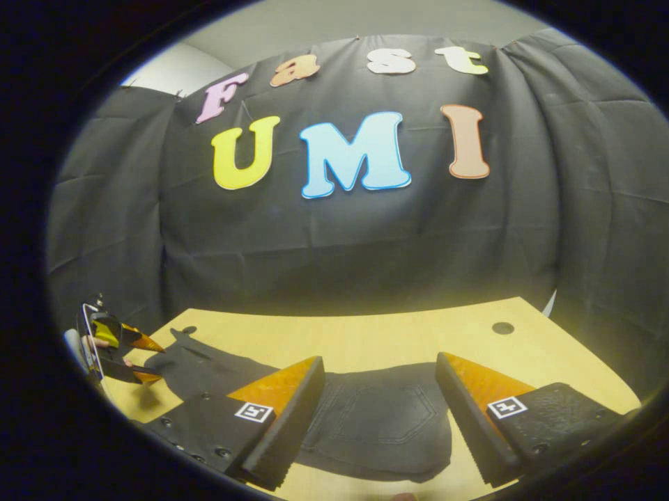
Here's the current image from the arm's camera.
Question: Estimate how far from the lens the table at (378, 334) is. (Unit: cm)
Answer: About 48.3 centimeters from the camera.

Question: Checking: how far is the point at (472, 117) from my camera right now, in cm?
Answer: I'd say 52.8 centimeters.

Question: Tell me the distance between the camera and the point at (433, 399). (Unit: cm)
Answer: It's 23.0 centimeters away.

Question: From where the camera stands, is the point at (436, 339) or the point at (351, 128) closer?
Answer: The point at (436, 339) is closer to the camera.

